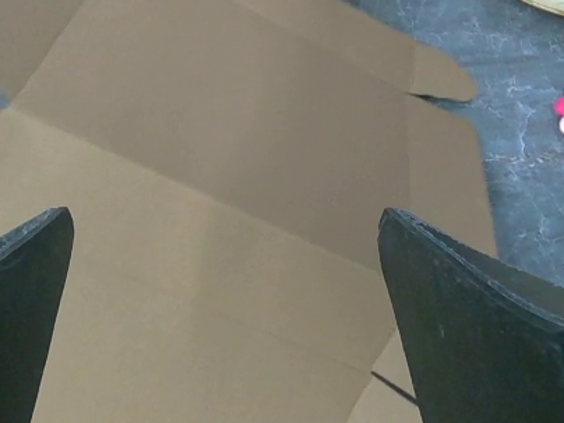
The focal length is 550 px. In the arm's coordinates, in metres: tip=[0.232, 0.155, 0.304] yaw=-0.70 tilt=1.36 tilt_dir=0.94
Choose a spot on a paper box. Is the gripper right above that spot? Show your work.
Paper box: pixel (204, 157)
Where the gripper would land: (355, 349)
Error right in the image: about -0.058 m
Error up in the image: about 0.090 m
Image right, in the arm's axes = (cos(yaw), sin(yaw)) = (cos(-0.70), sin(-0.70)) = (0.765, -0.644)
Image up, in the arm's axes = (-sin(yaw), cos(yaw)) = (0.644, 0.765)
Move = error right * image right + error up * image up = -0.058 * (0.765, -0.644) + 0.090 * (0.644, 0.765) = (0.014, 0.106) m
New position = tip + move = (0.232, 0.155) + (0.014, 0.106) = (0.246, 0.261) m
Length of the move = sqrt(0.014^2 + 0.106^2) = 0.107 m
Lined up (within 0.02 m)? 0.107 >= 0.02, so no
